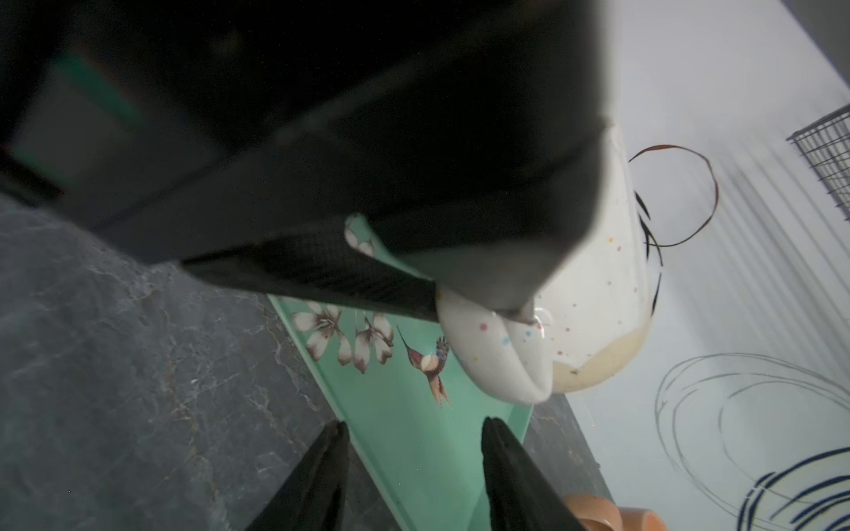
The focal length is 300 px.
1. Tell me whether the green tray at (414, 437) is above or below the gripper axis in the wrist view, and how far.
down: 12.7 cm
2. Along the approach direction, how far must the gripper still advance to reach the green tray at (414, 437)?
8.6 cm
